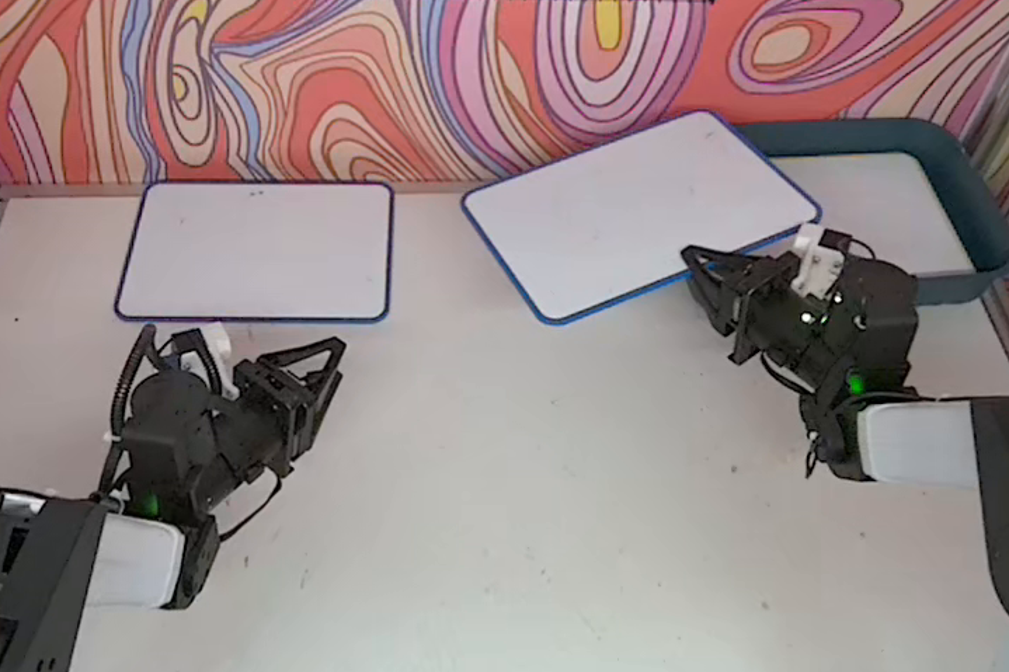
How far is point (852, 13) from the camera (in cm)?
109.9
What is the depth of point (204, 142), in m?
1.219
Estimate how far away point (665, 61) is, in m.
1.146
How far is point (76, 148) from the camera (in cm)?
121.6
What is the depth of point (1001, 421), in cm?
56.1
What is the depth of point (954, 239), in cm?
114.2
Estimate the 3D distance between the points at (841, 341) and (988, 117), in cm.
53.9
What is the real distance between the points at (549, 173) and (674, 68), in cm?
21.3
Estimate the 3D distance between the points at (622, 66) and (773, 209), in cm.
24.6
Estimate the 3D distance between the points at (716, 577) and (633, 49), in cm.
56.2
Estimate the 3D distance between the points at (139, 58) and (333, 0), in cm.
22.6
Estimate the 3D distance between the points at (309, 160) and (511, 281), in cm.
37.8
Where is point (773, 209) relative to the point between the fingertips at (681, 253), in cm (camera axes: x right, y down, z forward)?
10.9, -4.6, 6.7
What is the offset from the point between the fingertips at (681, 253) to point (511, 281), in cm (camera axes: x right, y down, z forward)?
-15.7, 2.6, 1.1
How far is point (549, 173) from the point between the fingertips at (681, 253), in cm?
17.9
